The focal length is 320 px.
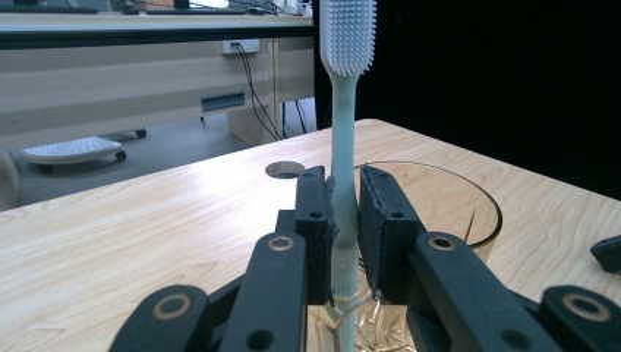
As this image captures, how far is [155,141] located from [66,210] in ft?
6.16

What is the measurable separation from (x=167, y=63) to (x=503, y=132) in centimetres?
128.6

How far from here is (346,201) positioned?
99mm

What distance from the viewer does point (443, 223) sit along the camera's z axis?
0.18m

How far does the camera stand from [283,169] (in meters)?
0.40

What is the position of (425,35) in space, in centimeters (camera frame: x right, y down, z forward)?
(45.0, -55.0, 124.2)

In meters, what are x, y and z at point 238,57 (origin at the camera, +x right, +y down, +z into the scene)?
(-0.334, -0.542, 1.455)

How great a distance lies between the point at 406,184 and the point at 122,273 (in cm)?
21.7

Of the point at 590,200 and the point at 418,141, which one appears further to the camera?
the point at 418,141

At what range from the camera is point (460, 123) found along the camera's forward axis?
118.9 cm

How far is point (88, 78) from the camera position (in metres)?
1.15

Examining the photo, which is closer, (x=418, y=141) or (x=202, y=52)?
(x=418, y=141)

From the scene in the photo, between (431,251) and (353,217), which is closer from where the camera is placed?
(431,251)

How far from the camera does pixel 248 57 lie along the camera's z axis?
1.48 meters

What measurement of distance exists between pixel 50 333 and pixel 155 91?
1286 mm

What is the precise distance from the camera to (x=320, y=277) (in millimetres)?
81

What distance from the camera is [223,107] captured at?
150.9cm

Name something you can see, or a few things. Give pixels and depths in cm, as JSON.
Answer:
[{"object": "pale green toothbrush", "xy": [343, 125], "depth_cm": 9.5}]
